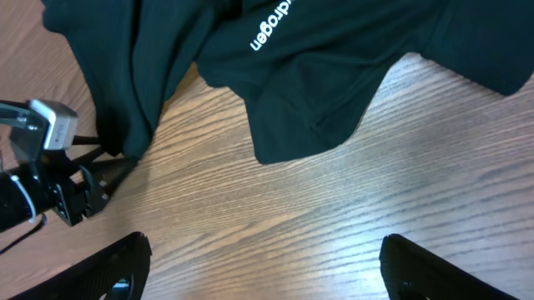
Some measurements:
Q1. How far must I push the gripper forward so the fingertips line up with the black garment at pixel column 303, row 54?
A1. 6.8 in

Q2. Vertical offset of the black garment at pixel column 303, row 54 w.r.t. gripper axis, gripper frame.
A2. up by 1.9 in

Q3. Do you need to move left to be aligned with the black garment at pixel column 303, row 54?
A3. no

